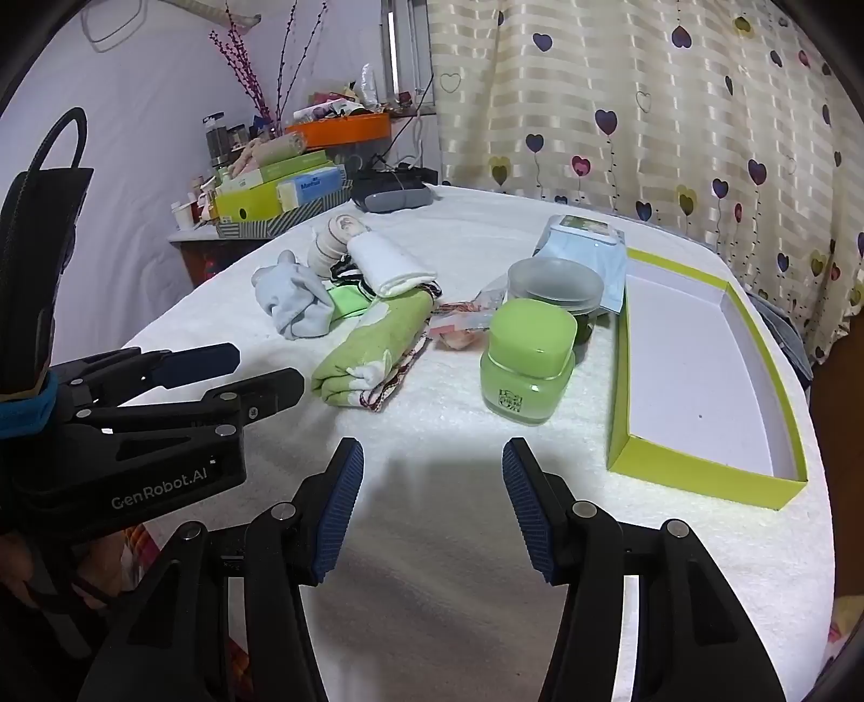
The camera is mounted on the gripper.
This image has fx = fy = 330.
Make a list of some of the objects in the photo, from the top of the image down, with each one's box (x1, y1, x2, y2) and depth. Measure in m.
clear plastic container: [202, 112, 232, 170]; 0.815 m
orange plastic tray: [287, 113, 390, 149]; 0.691 m
blue tissue pack: [277, 166, 345, 212]; 0.559 m
light blue wipes package: [535, 215, 627, 314]; 0.247 m
white folded cloth: [347, 232, 437, 298]; 0.242 m
gray cloth: [252, 250, 334, 340]; 0.256 m
clear plastic container: [508, 257, 604, 346]; 0.206 m
clear plastic snack bag: [428, 276, 507, 350]; 0.213 m
green folded towel: [312, 288, 433, 409]; 0.210 m
green cosmetic jar: [480, 298, 578, 424]; 0.166 m

